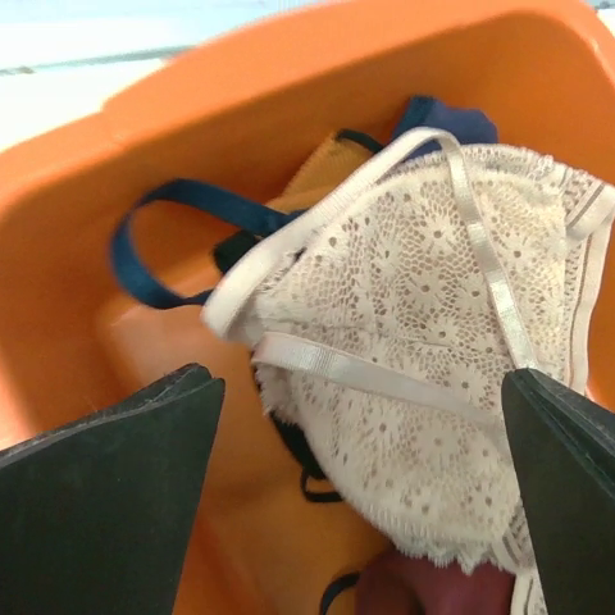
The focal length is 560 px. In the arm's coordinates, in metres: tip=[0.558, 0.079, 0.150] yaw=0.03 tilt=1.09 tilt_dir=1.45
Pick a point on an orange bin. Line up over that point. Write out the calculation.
Orange bin: at (48, 346)
Spot straight below the gripper: (333, 381)
Error right in the image: about -0.093 m
Error up in the image: about 0.013 m
Image right, in the arm's axes = (cos(yaw), sin(yaw)) = (cos(0.03), sin(0.03)) = (1.000, 0.030)
Image up, in the arm's axes = (-sin(yaw), cos(yaw)) = (-0.030, 1.000)
Move = error right * image right + error up * image up = -0.093 * (1.000, 0.030) + 0.013 * (-0.030, 1.000) = (-0.093, 0.010) m
Target = tip + move = (0.558, 0.079) + (-0.093, 0.010) = (0.465, 0.089) m
Distance to move = sqrt((-0.093)^2 + 0.010^2) = 0.094 m
Already lined up (within 0.02 m)? 0.094 >= 0.02, so no
